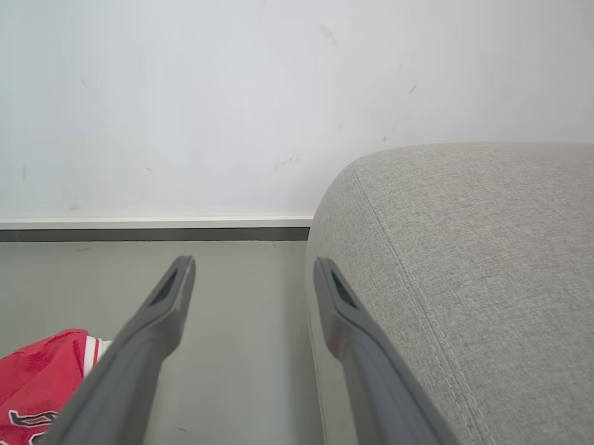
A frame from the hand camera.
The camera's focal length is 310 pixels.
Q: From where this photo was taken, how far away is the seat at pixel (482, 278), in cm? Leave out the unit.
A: 20.1
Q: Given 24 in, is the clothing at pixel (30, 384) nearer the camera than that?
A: yes
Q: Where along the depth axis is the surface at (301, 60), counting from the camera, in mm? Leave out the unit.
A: 513
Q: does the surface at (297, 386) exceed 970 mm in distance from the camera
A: no
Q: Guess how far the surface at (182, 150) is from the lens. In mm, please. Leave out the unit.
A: 580
